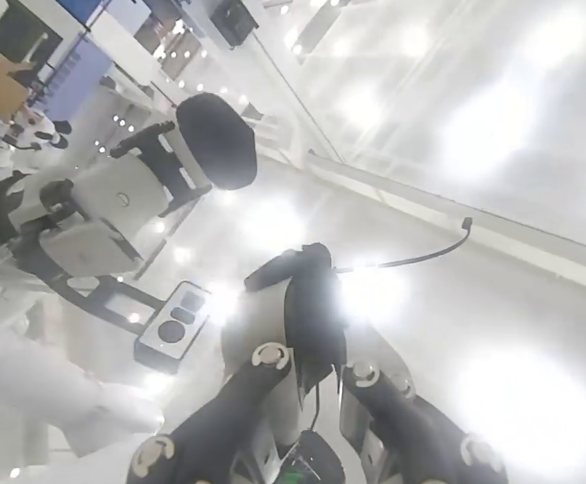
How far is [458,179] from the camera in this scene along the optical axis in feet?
13.745

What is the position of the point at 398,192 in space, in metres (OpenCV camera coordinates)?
(1.530, -0.658, 4.624)

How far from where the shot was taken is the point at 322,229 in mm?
5504

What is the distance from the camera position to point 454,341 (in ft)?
12.650

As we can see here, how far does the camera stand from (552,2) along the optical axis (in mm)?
3856

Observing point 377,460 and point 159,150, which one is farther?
point 159,150

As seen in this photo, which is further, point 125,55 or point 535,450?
point 125,55

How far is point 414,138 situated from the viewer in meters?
4.835

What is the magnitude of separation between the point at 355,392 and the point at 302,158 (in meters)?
6.254

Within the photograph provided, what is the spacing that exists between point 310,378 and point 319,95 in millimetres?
6807

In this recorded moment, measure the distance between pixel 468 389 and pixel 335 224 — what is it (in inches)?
123.34

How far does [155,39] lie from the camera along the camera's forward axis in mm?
6098

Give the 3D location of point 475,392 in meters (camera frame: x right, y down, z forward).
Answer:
(2.257, 1.848, 3.536)

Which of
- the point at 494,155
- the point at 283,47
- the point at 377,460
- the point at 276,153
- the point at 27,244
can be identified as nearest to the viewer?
the point at 377,460

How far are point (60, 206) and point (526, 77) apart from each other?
16.472ft

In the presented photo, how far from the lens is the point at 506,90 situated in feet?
13.093

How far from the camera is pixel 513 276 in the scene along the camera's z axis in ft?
12.294

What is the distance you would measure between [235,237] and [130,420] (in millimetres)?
5491

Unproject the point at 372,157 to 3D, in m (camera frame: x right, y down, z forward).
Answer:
(1.323, -1.304, 5.344)

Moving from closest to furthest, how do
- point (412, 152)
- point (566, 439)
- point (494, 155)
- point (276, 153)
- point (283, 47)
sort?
1. point (566, 439)
2. point (494, 155)
3. point (412, 152)
4. point (283, 47)
5. point (276, 153)

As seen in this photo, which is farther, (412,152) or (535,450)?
(412,152)

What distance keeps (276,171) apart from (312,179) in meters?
0.726

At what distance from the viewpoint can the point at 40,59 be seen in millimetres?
2656
